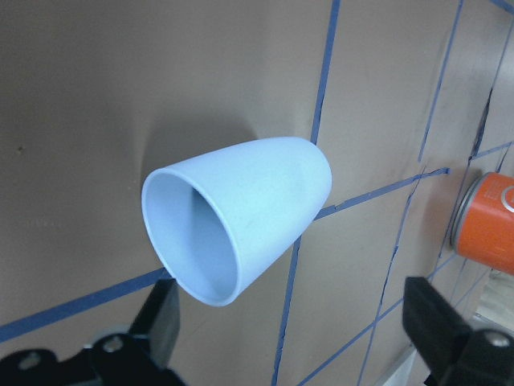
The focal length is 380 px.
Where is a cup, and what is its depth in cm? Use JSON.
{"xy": [226, 209], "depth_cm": 16.6}
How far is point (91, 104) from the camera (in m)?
0.179
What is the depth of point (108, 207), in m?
0.202
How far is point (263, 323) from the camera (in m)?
0.352
